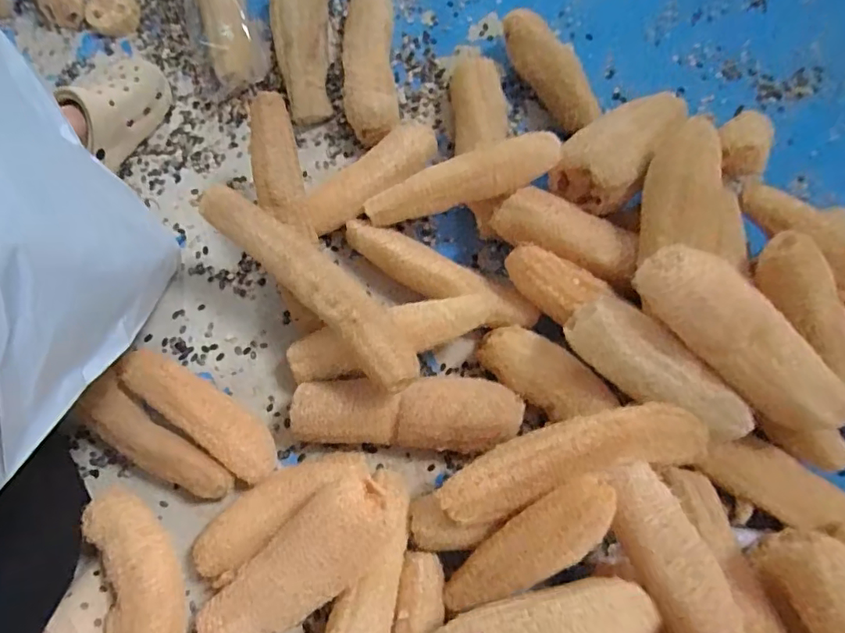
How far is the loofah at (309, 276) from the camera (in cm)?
57.5
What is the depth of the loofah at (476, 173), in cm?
63.4
